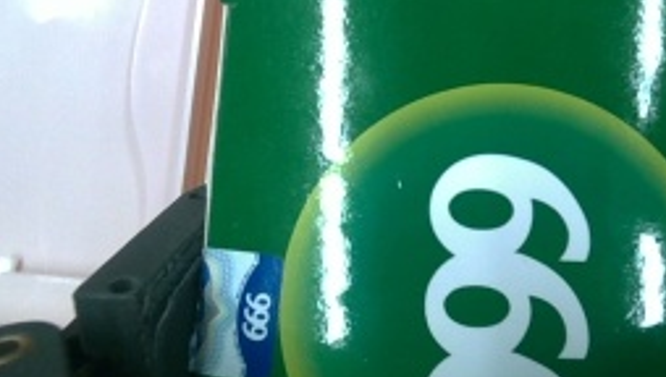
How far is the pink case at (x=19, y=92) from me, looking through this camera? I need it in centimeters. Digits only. 23.6
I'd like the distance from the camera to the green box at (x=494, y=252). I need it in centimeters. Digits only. 7.2
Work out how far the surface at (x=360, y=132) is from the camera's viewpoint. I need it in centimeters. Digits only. 7.6
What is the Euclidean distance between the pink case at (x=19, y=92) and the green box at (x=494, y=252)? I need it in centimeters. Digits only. 22.0
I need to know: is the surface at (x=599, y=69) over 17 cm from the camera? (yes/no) No.
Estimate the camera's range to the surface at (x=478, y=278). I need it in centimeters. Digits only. 7.2
